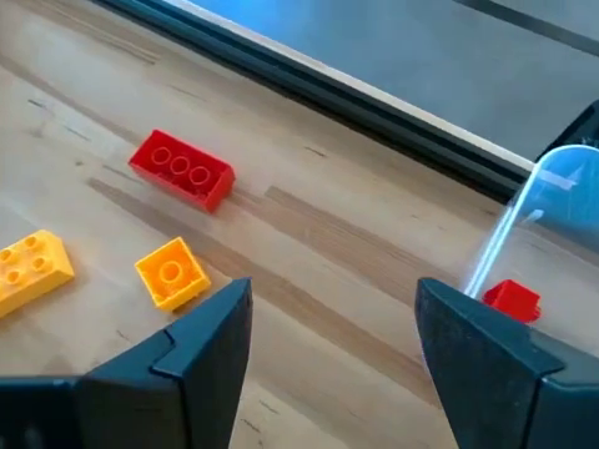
(1) Which one's nearer, the spot at x=111, y=288 or the spot at x=312, y=139? Tell me briefly.
Solution: The spot at x=111, y=288, by the look of it.
(2) From where this photo was taken, how far away is the spot at x=378, y=359, in mm? Tell me briefly.
Solution: Roughly 241 mm from the viewpoint.
(3) dist the spot at x=277, y=190 to the spot at x=111, y=288, in mm? Tell me briefly.
Solution: 127 mm
(4) Work out how far the spot at x=487, y=238 is from the spot at x=149, y=246. In mm, please. Tell me briefly.
Solution: Somewhere around 226 mm.
